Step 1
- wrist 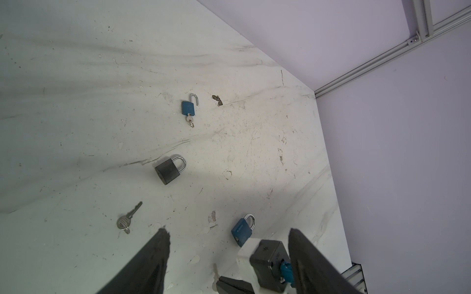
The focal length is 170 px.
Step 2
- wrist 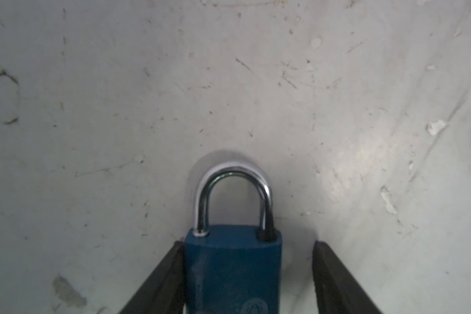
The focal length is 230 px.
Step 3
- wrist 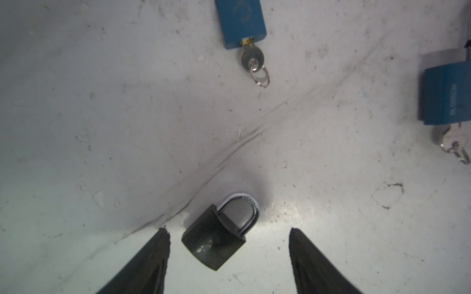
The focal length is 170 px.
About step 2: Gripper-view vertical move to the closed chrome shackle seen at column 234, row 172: up
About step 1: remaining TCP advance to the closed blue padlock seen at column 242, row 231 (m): 0.16
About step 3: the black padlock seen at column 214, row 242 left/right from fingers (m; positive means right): -0.01
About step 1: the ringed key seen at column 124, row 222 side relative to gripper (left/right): left
